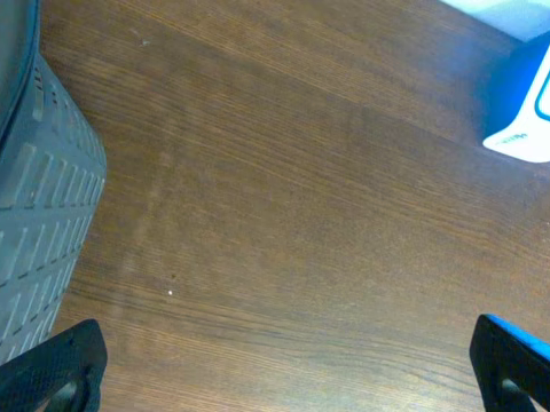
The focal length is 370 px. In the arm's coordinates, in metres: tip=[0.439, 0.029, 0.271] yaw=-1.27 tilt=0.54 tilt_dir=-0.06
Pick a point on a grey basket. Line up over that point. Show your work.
Grey basket: at (8, 268)
Spot straight below the gripper: (231, 252)
Error right in the picture ≈ -0.108 m
Error up in the picture ≈ 0.008 m, ignoring height (the point only appears below the landing spot because of the viewpoint)
Picture right, in the arm's axes = (cos(yaw), sin(yaw)) = (cos(-1.27), sin(-1.27)) = (0.296, -0.955)
Picture up, in the arm's axes = (-sin(yaw), cos(yaw)) = (0.955, 0.296)
Move = error right × picture right + error up × picture up = -0.108 × (0.296, -0.955) + 0.008 × (0.955, 0.296) = (-0.024, 0.106) m
Target = tip + move = (0.439, 0.029) + (-0.024, 0.106) = (0.415, 0.135) m
Distance to move = √((-0.024)² + 0.106²) = 0.109 m
Lined up to begin with (within 0.02 m)? 0.109 ≥ 0.02, so no
